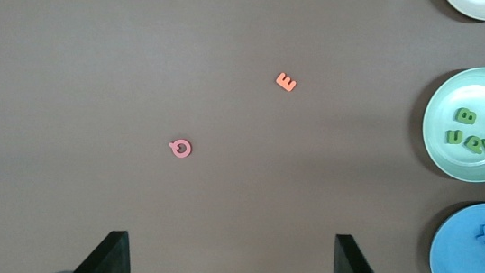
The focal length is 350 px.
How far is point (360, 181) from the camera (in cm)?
62.7
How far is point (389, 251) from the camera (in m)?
0.641
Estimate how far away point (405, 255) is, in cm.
64.2
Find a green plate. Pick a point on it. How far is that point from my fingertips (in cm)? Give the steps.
Where the fingertips would meet: at (232, 251), depth ~ 16.4 cm
Green plate: at (480, 117), depth ~ 60.8 cm
Forward = object depth - fingertip depth = 60.8 - 16.4 = 44.4 cm
Right of the fingertips ~ 40.8 cm
Down from the fingertips ~ -6.5 cm
Total distance = sqrt(forward**2 + right**2 + down**2) = sqrt(44.4**2 + 40.8**2 + (-6.5)**2) = 60.6 cm
